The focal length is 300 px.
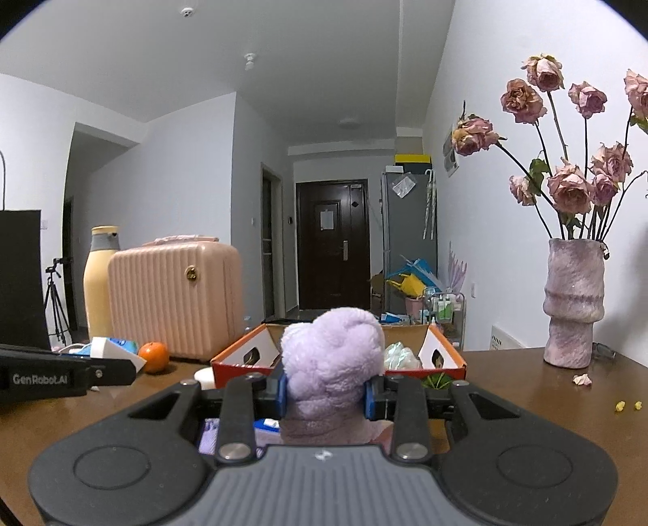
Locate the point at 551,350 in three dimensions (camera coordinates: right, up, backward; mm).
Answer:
(439, -112, -456)

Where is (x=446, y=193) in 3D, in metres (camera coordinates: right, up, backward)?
(1.053, 0.854, -2.365)

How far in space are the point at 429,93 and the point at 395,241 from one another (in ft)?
5.334

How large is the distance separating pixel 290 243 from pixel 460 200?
120.77 inches

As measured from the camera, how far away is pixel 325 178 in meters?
4.720

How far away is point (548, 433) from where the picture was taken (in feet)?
0.168

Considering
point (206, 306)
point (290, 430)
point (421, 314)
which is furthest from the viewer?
point (421, 314)

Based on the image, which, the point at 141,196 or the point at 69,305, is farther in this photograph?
the point at 69,305

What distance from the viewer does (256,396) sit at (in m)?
0.096

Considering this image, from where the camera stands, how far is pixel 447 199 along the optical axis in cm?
236.6

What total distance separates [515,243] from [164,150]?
3399 millimetres

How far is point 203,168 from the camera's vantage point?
2.716 m

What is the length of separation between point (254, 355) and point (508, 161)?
129.9cm

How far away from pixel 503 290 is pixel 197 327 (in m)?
1.323

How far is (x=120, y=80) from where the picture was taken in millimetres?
1815

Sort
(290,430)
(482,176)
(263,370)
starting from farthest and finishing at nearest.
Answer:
(482,176) > (263,370) > (290,430)

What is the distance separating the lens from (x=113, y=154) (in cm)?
289.7

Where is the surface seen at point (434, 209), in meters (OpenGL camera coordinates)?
(1.117, 0.837, -2.845)

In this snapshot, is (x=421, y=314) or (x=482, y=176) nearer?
(x=482, y=176)

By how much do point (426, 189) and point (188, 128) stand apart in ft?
8.607

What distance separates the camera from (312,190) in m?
4.808

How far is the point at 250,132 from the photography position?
3.040 meters

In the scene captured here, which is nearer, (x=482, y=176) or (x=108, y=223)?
(x=482, y=176)
